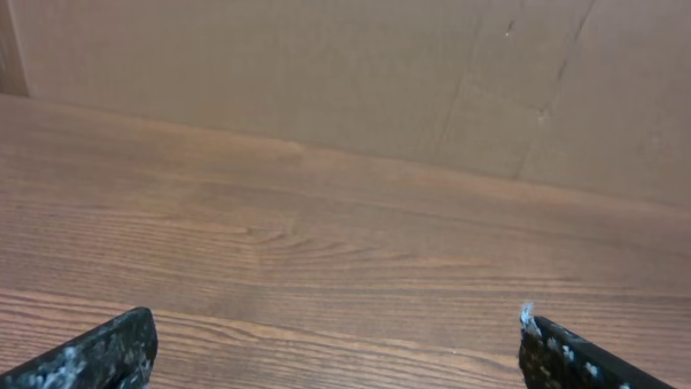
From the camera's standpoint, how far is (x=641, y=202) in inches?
25.22

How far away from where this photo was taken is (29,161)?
437mm

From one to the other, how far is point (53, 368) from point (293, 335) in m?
0.241

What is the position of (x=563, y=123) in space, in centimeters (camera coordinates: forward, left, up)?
(59.5, -34.8, 11.4)

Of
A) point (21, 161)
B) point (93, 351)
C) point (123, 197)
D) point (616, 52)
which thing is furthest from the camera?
point (616, 52)

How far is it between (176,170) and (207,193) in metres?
0.068

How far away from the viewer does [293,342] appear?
0.284 m

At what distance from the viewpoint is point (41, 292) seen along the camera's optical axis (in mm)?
284

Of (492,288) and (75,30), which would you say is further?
(75,30)

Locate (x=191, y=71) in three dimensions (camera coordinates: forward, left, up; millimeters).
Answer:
(570, 236, 188)

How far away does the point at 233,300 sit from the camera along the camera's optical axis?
0.310 meters

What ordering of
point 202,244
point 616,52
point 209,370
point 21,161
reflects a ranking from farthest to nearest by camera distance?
point 616,52, point 21,161, point 202,244, point 209,370

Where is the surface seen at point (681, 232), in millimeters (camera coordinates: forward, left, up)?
(563, -511, -58)

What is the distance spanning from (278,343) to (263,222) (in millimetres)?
158

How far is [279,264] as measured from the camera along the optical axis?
1.172 feet

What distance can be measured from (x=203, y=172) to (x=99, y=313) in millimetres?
235

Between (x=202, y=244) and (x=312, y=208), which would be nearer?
(x=202, y=244)

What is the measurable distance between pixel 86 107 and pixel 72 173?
0.746 ft

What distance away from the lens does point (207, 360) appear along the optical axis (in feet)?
0.848

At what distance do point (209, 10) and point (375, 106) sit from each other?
0.907 feet

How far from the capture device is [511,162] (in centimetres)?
62.9

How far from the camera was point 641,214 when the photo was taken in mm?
598

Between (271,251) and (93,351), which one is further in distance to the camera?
(271,251)
